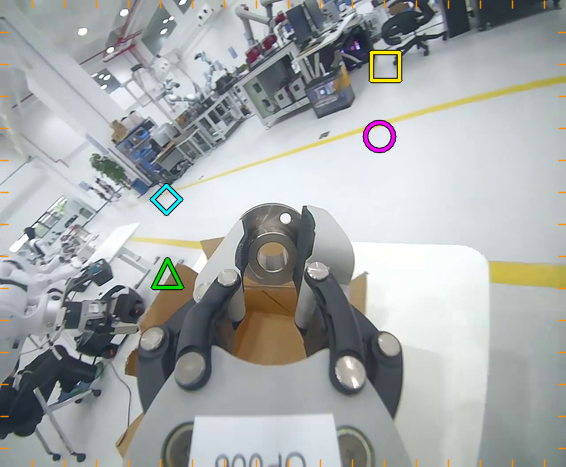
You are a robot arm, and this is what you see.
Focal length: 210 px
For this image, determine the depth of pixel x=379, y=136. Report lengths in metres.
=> Maybe 1.86 meters.
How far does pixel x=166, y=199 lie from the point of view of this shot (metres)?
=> Its depth is about 4.29 meters.
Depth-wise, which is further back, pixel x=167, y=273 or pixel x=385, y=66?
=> Pixel x=385, y=66 is further away.
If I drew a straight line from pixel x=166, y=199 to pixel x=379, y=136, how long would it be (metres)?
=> roughly 4.00 meters
